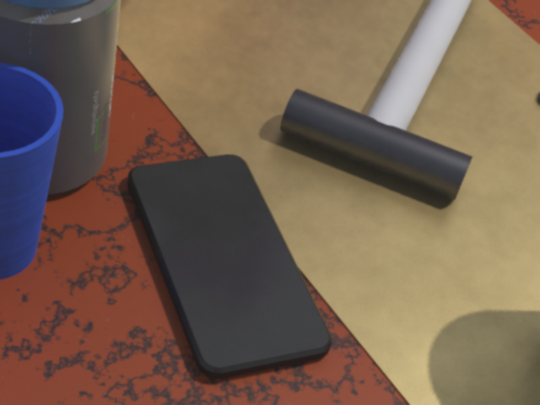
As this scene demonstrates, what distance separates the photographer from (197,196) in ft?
2.03

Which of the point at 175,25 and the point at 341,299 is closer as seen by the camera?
the point at 341,299

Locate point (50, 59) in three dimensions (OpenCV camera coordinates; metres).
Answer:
(-0.104, -0.068, 0.541)

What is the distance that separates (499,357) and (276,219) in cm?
14.0

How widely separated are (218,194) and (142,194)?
0.136 feet

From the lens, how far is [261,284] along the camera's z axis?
581 mm

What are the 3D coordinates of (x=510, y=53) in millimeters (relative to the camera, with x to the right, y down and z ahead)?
(164, -102, 777)

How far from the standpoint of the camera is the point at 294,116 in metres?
0.66

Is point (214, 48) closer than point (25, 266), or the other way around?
point (25, 266)

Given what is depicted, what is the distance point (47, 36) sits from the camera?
532mm

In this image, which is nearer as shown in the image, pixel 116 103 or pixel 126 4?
pixel 116 103

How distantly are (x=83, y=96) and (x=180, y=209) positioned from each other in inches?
3.27

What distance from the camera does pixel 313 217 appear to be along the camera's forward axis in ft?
2.08

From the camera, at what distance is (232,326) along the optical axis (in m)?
0.56

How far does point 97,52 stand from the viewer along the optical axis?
0.56 metres

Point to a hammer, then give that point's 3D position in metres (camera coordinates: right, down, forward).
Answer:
(391, 113), at (0.072, -0.052, 0.669)

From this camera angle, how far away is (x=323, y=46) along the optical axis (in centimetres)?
74.7

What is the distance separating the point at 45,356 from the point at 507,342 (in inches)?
9.27
